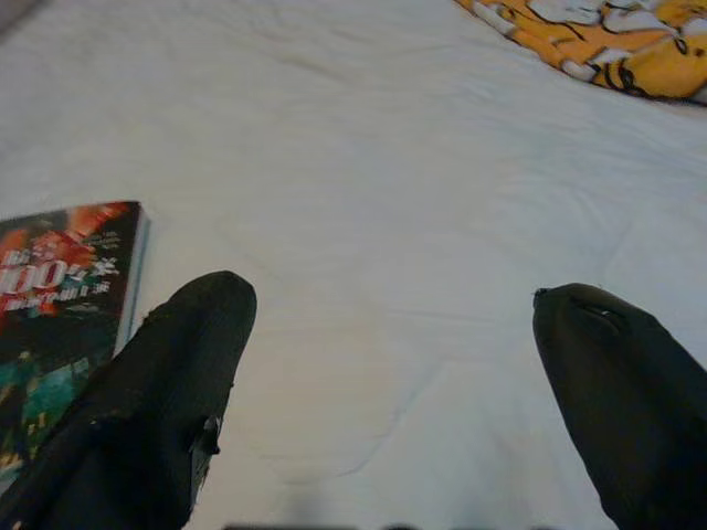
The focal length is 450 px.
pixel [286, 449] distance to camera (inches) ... 9.4
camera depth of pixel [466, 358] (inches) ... 10.9
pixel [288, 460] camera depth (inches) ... 9.2
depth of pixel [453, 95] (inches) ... 20.5
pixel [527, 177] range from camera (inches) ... 16.0
